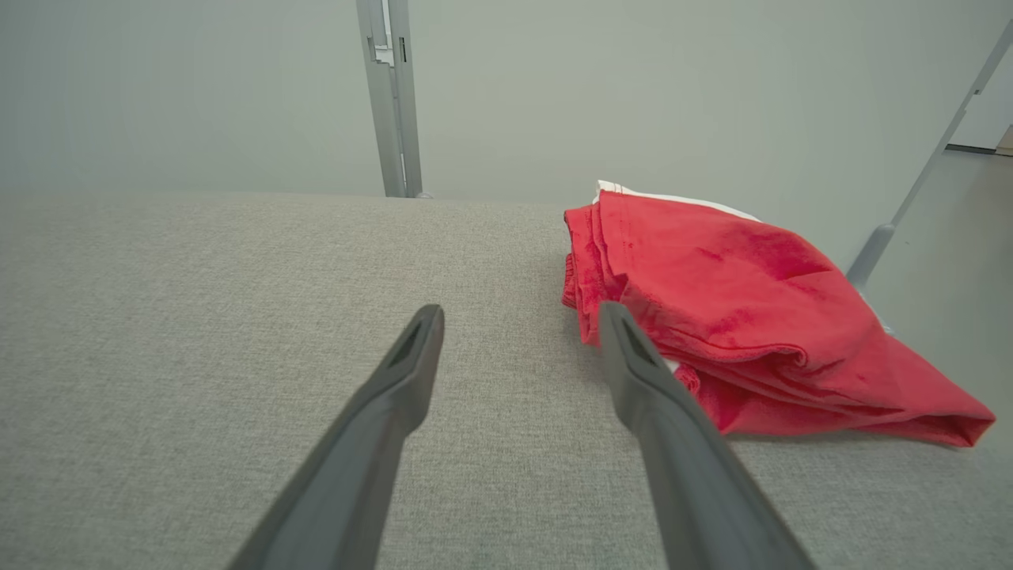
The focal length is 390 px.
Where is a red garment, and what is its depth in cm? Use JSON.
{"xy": [744, 303], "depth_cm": 19.5}
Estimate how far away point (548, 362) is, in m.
0.232
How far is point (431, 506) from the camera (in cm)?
16.7
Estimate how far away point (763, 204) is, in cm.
73.5
